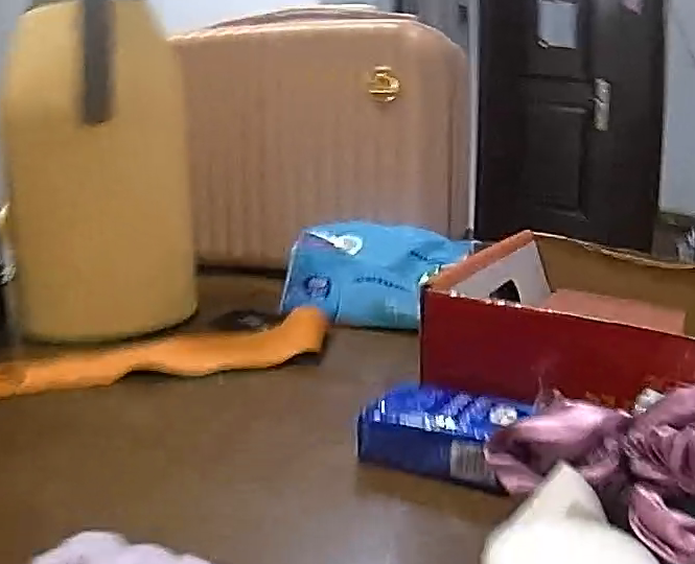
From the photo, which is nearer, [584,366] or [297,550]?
[297,550]

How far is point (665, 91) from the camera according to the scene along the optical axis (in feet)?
14.513

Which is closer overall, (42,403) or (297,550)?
(297,550)

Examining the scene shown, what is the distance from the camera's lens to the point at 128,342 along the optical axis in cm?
54.0

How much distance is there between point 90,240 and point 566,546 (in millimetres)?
400

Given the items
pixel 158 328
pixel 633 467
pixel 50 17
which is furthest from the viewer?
pixel 158 328

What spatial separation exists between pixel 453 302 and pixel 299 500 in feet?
0.425

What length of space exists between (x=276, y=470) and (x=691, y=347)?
0.203 meters

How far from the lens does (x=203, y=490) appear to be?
33.0 centimetres

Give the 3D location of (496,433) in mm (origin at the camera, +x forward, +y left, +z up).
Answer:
(301, -60, -58)

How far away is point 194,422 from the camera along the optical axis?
1.312ft

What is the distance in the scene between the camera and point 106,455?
0.360 m

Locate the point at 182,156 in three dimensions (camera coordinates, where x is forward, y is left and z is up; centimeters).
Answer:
(56.8, 11.9, 9.7)

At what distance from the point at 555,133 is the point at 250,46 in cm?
436.2

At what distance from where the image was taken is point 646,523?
0.805 ft

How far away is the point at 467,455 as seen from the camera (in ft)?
1.092

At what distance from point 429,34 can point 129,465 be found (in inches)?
17.85

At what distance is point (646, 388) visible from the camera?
0.352 m

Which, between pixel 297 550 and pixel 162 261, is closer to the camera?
pixel 297 550

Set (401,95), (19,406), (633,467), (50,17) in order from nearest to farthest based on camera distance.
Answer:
(633,467)
(19,406)
(50,17)
(401,95)

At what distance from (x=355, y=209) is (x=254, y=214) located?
99mm

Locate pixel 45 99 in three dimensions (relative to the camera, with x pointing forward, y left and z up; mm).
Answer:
(500, 200, 134)

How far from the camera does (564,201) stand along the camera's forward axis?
4.789 metres
